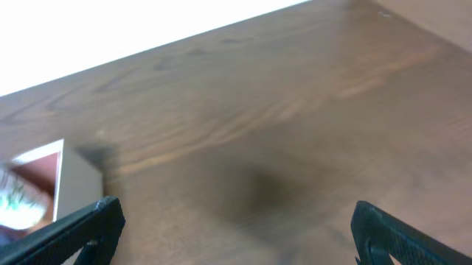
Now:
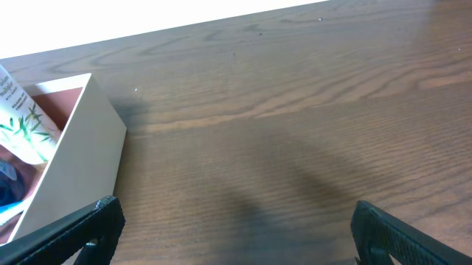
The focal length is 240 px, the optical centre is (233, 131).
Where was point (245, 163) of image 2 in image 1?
[209, 188]
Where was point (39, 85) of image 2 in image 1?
[15, 160]
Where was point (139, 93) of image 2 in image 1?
[103, 135]
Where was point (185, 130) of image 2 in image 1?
[155, 167]
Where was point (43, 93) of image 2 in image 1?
[20, 164]
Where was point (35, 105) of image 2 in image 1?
[17, 178]
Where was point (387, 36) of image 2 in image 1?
[310, 50]
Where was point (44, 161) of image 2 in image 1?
[33, 224]
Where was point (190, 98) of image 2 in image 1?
[153, 134]
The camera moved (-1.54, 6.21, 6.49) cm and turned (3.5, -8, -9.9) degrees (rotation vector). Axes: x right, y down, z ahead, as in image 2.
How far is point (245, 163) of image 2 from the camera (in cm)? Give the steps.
In image 1: (209, 188)
Lens distortion: small
Without the rotation = (209, 188) rotated by (-3.5, 8, 9.9) degrees = (232, 201)
Disparity in y = 201 − 163 = 38 px
Pixels from centre = 201 − 131 = 70 px
Depth = (focal length × move down − pixels from centre × move ahead) ÷ disparity = (240 × 6.21 − 70 × 6.49) ÷ 38 = (1490.4 − 454.3) ÷ 38 = 1036.1 ÷ 38 = 27.3 cm
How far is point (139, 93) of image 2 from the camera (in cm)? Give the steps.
In image 1: (103, 135)
Lens distortion: small
Without the rotation = (103, 135) rotated by (-3.5, 8, 9.9) degrees = (143, 131)
Disparity in y = 131 − 93 = 38 px
Pixels from centre = 131 − 131 = 0 px
Depth = (focal length × move down − pixels from centre × move ahead) ÷ disparity = (240 × 6.21 − 0 × 6.49) ÷ 38 = (1490.4 − 0) ÷ 38 = 1490.4 ÷ 38 = 39.2 cm
